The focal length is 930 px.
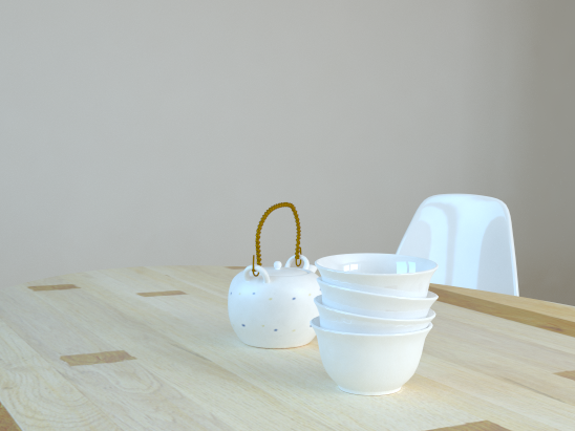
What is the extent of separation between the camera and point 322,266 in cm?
110

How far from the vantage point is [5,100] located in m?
4.27

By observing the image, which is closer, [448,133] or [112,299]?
[112,299]

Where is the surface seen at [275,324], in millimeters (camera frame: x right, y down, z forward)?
(-16, 156, 1338)

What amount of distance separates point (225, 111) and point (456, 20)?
5.07 ft

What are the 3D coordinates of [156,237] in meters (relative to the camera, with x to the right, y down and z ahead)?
(-0.63, 0.11, 4.63)

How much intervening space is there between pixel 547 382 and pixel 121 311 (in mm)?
786

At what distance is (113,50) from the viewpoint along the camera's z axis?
4467mm

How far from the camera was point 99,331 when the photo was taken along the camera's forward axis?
58.3 inches

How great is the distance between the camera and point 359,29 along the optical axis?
16.6ft

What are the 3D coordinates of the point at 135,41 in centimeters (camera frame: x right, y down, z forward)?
(-71, -83, 451)

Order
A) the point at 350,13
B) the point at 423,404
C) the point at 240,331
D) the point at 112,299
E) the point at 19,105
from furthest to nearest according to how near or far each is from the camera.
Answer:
the point at 350,13 → the point at 19,105 → the point at 112,299 → the point at 240,331 → the point at 423,404

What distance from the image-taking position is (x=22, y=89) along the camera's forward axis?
4302mm

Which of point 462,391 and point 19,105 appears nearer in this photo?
point 462,391

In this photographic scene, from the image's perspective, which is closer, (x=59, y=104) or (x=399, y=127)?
(x=59, y=104)

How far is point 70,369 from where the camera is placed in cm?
124

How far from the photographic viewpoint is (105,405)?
3.52ft

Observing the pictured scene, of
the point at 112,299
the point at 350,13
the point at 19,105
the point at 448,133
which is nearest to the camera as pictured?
the point at 112,299

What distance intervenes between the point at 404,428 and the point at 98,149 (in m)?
3.67

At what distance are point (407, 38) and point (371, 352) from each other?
4305 millimetres

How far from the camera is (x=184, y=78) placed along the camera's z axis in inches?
182

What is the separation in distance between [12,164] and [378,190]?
1.95m

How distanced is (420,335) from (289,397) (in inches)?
6.8
